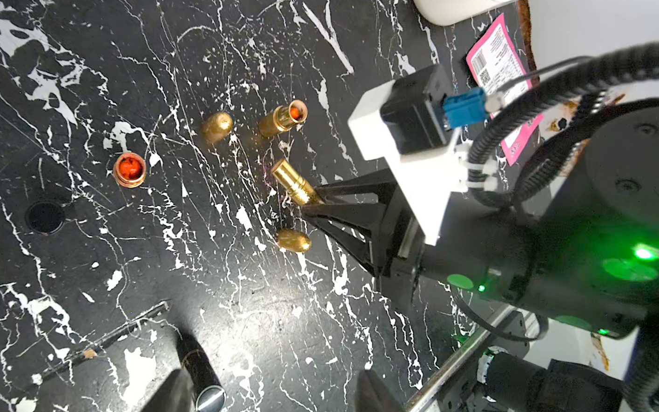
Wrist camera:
viewer distance to point (542, 400):
15.5 inches.
distance from camera to point (151, 309):
8.9 inches.
point (618, 405) distance to camera:
14.1 inches.
point (394, 47) or point (146, 151) farther away:
Point (394, 47).
3D distance between point (394, 47) and point (175, 335):
14.1 inches.
